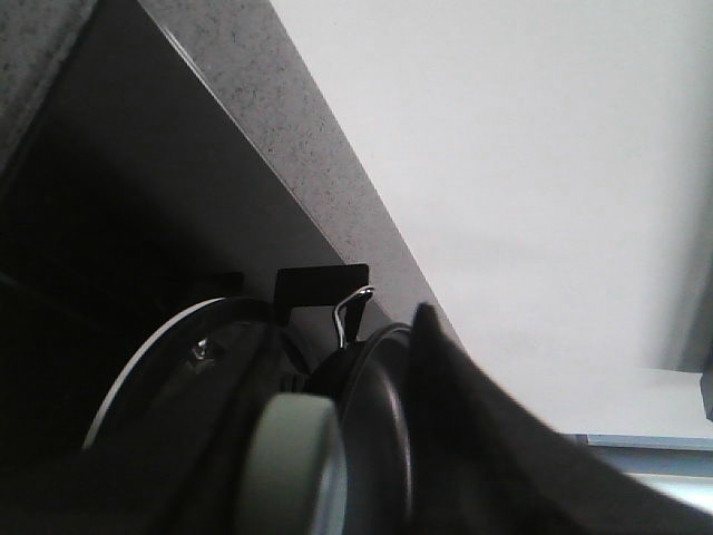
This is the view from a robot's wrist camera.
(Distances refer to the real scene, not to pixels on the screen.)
> What's the straight distance from the spot at x=213, y=483 over to the spot at x=295, y=424?
about 2.3 centimetres
> Which is at a greater distance from the camera, the spot at x=412, y=295 or the spot at x=295, y=424?
the spot at x=412, y=295
> How far is it from the spot at x=412, y=295 over to the spot at x=479, y=487?
about 49.6 centimetres
> depth from camera for the spot at x=479, y=487
about 7.9 centimetres
> What's the depth of the spot at x=674, y=39 in this frame?
about 31.9 centimetres
> Report the depth value at the spot at x=213, y=483.
about 7.6 centimetres
